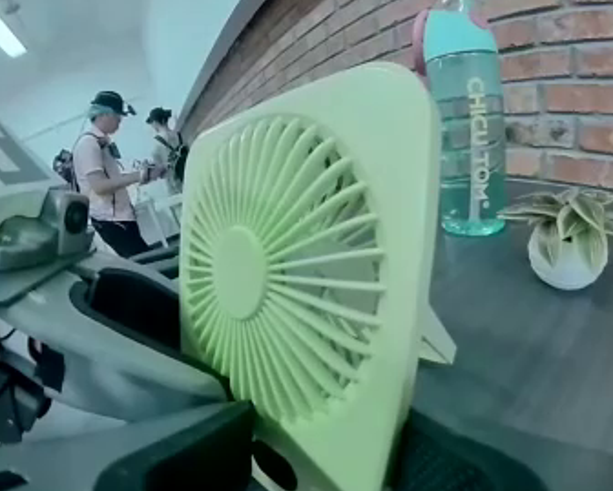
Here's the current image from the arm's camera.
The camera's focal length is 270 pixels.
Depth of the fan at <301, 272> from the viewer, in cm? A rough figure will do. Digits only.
8
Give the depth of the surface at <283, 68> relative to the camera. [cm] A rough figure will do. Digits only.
99
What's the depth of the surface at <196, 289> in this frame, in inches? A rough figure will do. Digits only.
5
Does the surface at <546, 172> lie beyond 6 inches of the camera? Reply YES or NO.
YES
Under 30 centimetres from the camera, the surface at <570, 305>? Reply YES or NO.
YES
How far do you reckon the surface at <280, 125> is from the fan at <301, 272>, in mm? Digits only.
50
